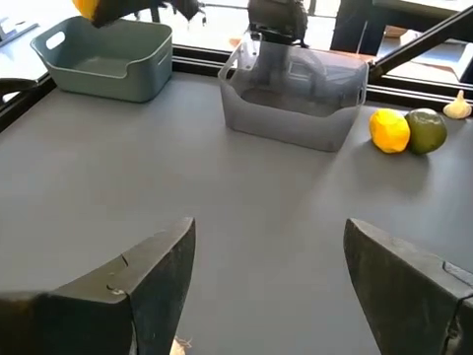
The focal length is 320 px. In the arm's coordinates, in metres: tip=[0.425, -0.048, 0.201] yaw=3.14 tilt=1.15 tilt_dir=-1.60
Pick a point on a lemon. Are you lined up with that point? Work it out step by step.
Lemon: pixel (388, 127)
Going straight down, the gripper lands: below the image
Gap right in the image ≈ 0.204 m
Gap up in the image ≈ 0.292 m
Image right, in the arm's axes = (cos(yaw), sin(yaw)) = (cos(3.14), sin(3.14)) = (-1.000, 0.002)
Image up, in the arm's axes = (-sin(yaw), cos(yaw)) = (-0.002, -1.000)
Move = gap right · image right + gap up · image up = 0.204 · (-1.000, 0.002) + 0.292 · (-0.002, -1.000) = (-0.205, -0.292) m
New position = tip + move = (0.425, -0.048) + (-0.205, -0.292) = (0.220, -0.340) m
Length of the move = √((-0.205)² + (-0.292)²) = 0.357 m
Lined up (within 0.02 m)? 0.357 ≥ 0.02, so no
